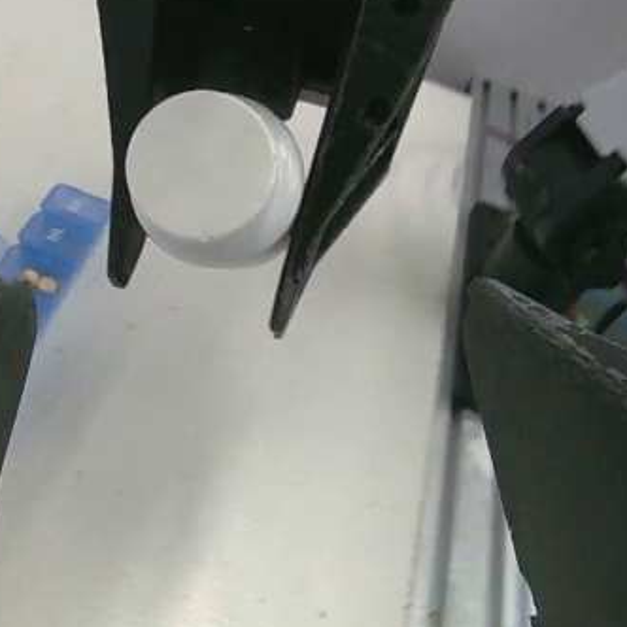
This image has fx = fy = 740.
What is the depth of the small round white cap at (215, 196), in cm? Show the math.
Real span: about 4.6 cm
Edges: (215, 91), (215, 267)
Apparent span = 267 - 91 = 176 px
Distance = focal length * real span / apparent span = 740 * 4.6 / 176 = 19.3 cm
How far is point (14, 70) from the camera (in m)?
0.565
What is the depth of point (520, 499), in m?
0.115
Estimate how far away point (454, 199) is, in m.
0.591
